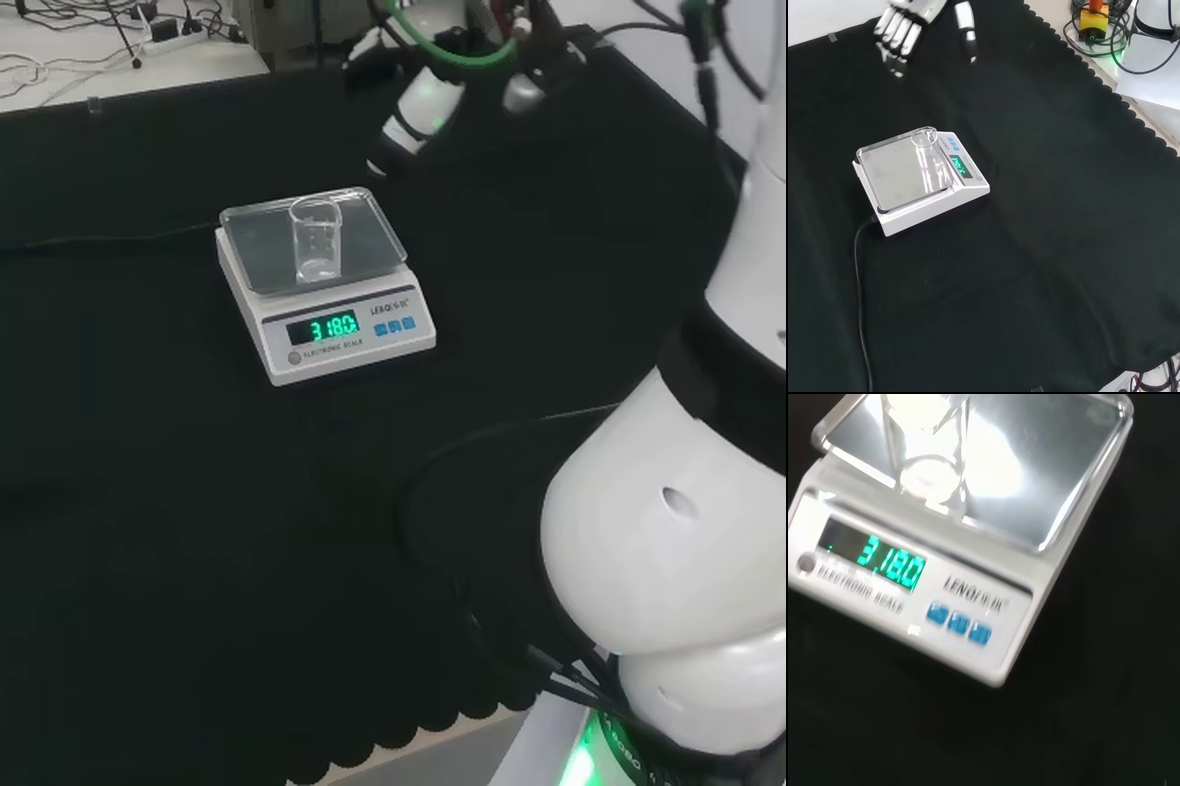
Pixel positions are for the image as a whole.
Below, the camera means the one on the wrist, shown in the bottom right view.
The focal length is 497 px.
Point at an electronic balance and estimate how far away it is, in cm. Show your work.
Location: (949, 533)
Endpoints: (819, 422), (1071, 547)
Apparent size = √((1071 - 819)² + (547 - 422)²) = 281 px
Actual size ≈ 19.3 cm
Depth = focal length × actual size / apparent size = 497 × 19.3 / 281 = 34.1 cm
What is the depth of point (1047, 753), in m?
0.34
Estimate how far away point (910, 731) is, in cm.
33.5
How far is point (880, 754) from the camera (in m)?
0.33
